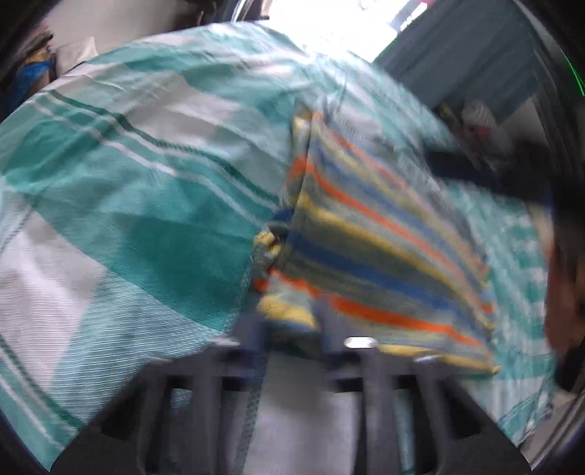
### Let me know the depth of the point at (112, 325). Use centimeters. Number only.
6.8

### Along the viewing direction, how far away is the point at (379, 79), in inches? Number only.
24.9

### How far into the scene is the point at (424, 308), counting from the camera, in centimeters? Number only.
15.6

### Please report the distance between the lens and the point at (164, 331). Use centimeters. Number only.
7.8

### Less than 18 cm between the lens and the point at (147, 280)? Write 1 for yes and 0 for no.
1

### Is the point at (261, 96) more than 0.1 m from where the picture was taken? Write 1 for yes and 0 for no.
1

